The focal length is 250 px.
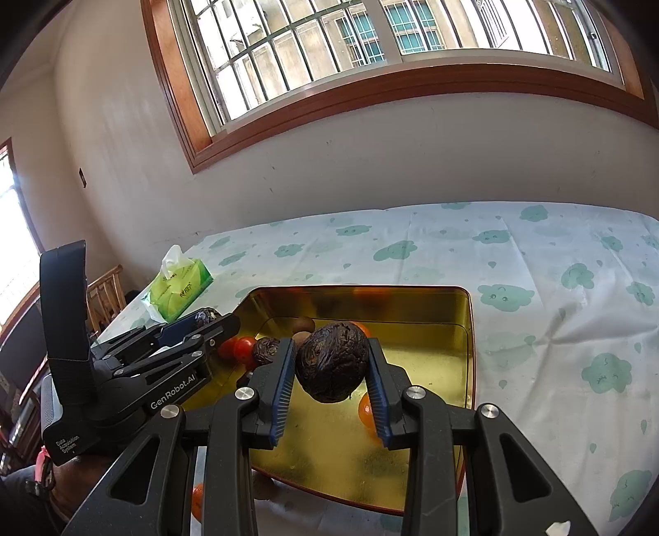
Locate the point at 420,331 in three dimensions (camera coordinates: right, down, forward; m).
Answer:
(0.089, 0.049, 0.232)

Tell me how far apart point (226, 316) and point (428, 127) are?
53.7 cm

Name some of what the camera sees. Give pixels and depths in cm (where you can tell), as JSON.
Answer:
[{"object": "wooden chair", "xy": [105, 297]}, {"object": "orange fruit", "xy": [198, 499]}, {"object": "red fruit", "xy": [245, 349], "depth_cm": 24.8}, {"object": "tray", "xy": [363, 289], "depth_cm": 23.8}]

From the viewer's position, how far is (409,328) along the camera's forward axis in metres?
0.238

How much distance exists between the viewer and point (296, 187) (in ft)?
2.262

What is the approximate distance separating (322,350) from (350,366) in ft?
0.043

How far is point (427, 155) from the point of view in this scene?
0.491m

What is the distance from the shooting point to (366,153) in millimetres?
550

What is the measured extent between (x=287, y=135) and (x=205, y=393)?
0.629 m

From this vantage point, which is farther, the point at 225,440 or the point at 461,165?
the point at 461,165

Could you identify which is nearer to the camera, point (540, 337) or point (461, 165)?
point (540, 337)

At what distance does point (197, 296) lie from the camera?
43.3 cm

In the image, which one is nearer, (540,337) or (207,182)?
(540,337)

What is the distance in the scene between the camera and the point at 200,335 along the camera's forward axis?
15.7cm

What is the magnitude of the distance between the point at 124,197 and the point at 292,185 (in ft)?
4.315

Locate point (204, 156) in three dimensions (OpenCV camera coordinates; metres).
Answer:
(-0.435, -0.434, 0.731)

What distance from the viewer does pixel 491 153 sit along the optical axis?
0.417 m

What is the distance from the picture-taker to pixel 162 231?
45.79 inches
